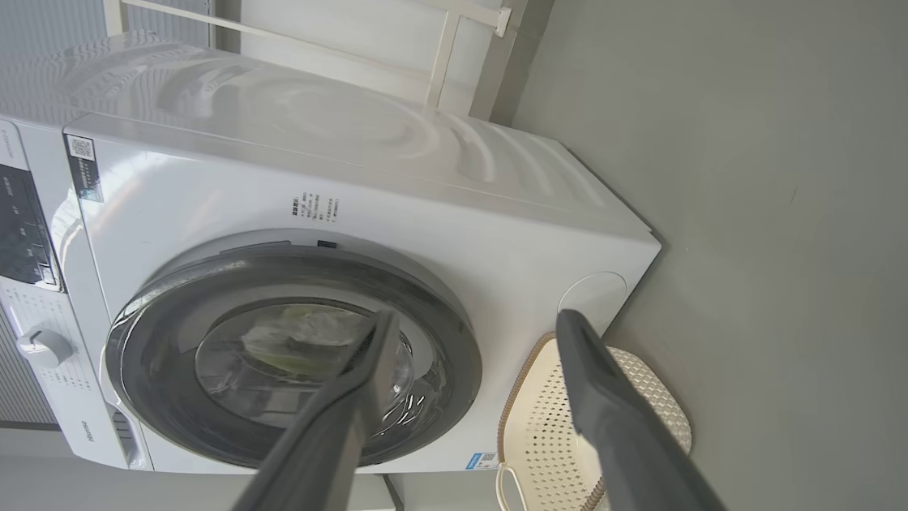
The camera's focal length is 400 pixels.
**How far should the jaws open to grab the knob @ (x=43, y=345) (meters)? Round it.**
I'd estimate 0.05 meters.

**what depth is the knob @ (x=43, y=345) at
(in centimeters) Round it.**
44 centimeters, roughly.

